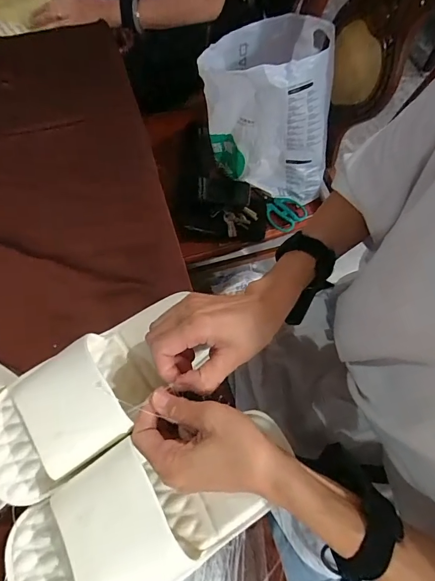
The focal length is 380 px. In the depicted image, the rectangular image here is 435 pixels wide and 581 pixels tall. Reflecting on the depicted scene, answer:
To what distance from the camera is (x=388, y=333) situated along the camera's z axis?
1.062 feet

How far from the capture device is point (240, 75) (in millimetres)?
647

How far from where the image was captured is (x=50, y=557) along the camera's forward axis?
0.301 metres

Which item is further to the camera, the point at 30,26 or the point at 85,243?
the point at 30,26

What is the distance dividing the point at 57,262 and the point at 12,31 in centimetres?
67.4

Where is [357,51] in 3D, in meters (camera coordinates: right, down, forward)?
(0.264, -0.454, 0.701)

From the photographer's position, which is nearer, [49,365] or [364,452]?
[49,365]

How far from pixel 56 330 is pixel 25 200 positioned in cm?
17.4

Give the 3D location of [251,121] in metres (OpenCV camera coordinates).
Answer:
(0.066, -0.332, 0.728)

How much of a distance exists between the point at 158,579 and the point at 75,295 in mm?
255

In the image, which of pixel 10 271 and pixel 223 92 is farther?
pixel 223 92

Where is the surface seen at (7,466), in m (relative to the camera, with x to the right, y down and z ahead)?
(-0.172, 0.143, 0.316)

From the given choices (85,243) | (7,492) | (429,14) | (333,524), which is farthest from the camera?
(429,14)

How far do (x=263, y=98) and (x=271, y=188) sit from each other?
0.720ft

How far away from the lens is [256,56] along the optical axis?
0.832m

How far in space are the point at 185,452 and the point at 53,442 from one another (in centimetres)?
10.7

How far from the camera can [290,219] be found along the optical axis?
858 mm

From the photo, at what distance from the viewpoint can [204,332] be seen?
1.033 ft

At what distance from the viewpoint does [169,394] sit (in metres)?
0.322

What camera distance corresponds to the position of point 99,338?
0.375 m

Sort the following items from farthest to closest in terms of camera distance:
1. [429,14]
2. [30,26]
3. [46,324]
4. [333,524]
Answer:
1. [30,26]
2. [429,14]
3. [46,324]
4. [333,524]

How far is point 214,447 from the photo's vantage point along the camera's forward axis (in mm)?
279

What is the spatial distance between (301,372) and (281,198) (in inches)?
19.30
